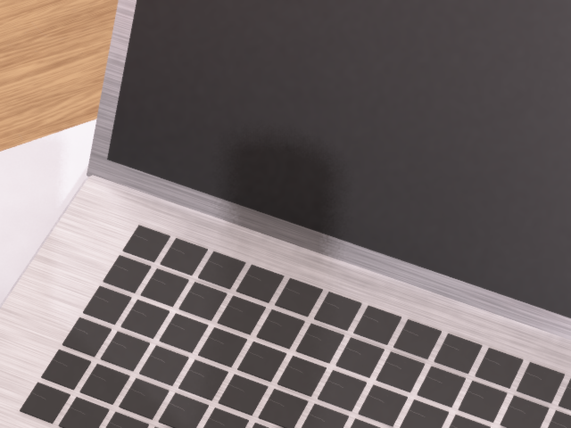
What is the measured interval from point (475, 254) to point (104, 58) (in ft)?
3.646

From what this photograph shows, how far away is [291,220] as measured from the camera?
0.993 meters

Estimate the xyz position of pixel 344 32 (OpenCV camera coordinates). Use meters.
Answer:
(0.026, -0.079, 0.960)

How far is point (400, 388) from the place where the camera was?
944 millimetres

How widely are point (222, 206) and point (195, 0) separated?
0.312 feet

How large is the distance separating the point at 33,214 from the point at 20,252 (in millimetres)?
23

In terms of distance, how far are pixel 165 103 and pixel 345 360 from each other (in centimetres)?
14.7

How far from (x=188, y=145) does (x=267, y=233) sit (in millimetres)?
53

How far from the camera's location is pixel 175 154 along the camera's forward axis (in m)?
1.007

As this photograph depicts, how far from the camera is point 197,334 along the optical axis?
3.167 feet

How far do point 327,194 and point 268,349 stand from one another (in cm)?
7.6

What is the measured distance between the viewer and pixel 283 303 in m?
0.975

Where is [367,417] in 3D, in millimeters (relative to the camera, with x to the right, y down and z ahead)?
(35, 86, 936)

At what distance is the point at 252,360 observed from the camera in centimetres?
95.6

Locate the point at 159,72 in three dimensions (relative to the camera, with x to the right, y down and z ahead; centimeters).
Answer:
(-5.7, -6.4, 99.9)

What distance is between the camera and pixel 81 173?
1.043 metres

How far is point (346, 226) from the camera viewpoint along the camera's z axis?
98.4 centimetres

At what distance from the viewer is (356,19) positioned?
3.136 ft
